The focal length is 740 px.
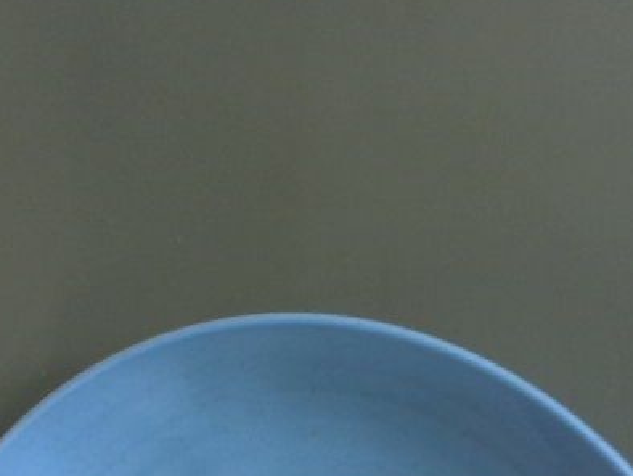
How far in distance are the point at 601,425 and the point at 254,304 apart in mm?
104

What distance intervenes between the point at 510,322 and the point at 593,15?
8.9 cm

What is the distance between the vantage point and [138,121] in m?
0.24

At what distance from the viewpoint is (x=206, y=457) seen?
21.8 centimetres

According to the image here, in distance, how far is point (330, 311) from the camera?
0.22 m

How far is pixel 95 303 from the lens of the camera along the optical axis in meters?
0.23

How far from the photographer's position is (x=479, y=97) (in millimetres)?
211

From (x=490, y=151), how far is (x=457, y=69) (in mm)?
26

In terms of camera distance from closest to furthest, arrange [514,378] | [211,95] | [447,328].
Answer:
1. [514,378]
2. [447,328]
3. [211,95]

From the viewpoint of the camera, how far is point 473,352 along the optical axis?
20.4 centimetres

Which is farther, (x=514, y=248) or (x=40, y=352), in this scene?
(x=40, y=352)

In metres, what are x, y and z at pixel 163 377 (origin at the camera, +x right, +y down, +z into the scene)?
(-0.042, 0.039, 0.209)

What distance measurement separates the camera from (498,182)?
207mm

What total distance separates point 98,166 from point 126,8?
5.1 cm

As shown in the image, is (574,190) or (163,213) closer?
(574,190)

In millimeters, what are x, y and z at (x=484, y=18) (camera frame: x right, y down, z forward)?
(48, -63, 212)

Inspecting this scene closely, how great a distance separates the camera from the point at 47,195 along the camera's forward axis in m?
0.24

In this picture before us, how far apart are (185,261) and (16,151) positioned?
68 millimetres

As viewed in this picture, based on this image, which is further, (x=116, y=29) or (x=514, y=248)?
(x=116, y=29)

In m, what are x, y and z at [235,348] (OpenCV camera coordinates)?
(-0.022, 0.030, 0.205)

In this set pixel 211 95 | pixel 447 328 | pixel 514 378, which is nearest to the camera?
pixel 514 378

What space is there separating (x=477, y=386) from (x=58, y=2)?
17.9 cm

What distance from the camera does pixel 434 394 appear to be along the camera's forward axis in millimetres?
197
